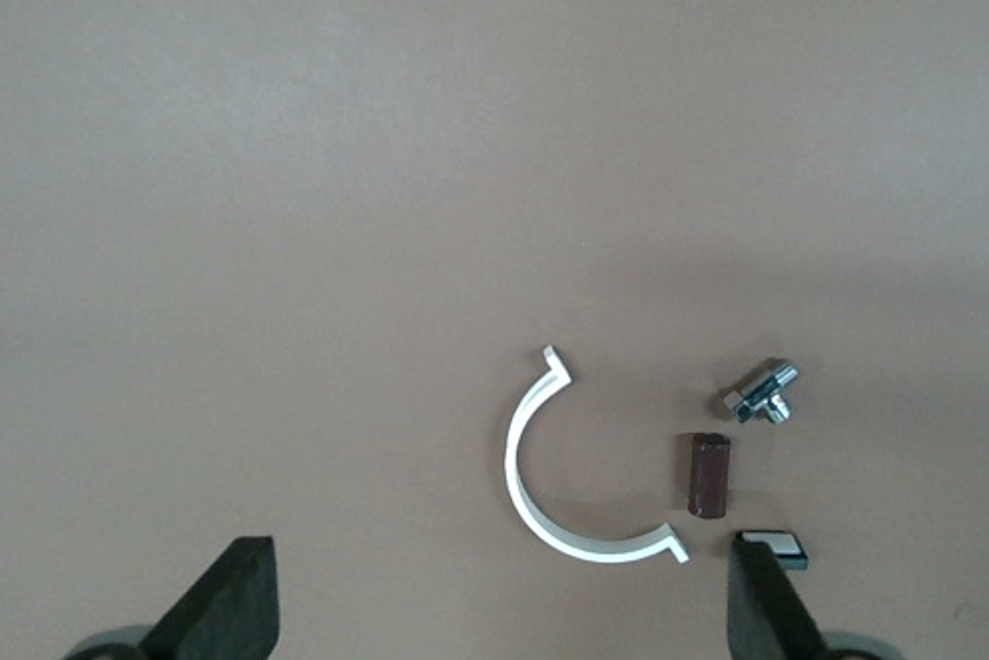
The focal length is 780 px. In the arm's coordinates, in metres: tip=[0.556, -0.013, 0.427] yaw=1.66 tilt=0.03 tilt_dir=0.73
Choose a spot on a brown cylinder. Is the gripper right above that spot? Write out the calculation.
Brown cylinder: pixel (710, 447)
Where the gripper would land: (526, 308)
Error right in the image ≈ 0.138 m
Error up in the image ≈ -0.109 m
Image right, in the arm's axes = (cos(yaw), sin(yaw)) = (cos(1.66), sin(1.66)) = (-0.089, 0.996)
Image up, in the arm's axes = (-sin(yaw), cos(yaw)) = (-0.996, -0.089)
Move = error right · image right + error up · image up = 0.138 · (-0.089, 0.996) + (-0.109) · (-0.996, -0.089) = (0.096, 0.147) m
Target = tip + move = (0.556, -0.013) + (0.096, 0.147) = (0.652, 0.134) m
Length of the move = √(0.096² + 0.147²) = 0.176 m
Lined up (within 0.02 m)? 0.176 ≥ 0.02, so no
